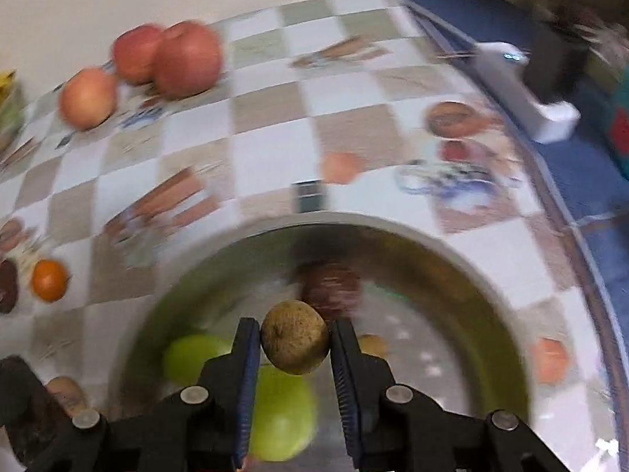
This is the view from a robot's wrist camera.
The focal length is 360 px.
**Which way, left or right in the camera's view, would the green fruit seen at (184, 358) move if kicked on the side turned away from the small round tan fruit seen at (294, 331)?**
Right.

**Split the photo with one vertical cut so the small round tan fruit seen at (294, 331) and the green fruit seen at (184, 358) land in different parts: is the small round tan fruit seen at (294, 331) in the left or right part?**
Right.

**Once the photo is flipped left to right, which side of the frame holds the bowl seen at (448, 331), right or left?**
Left.

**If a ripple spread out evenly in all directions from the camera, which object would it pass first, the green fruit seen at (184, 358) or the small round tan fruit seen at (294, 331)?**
The small round tan fruit.

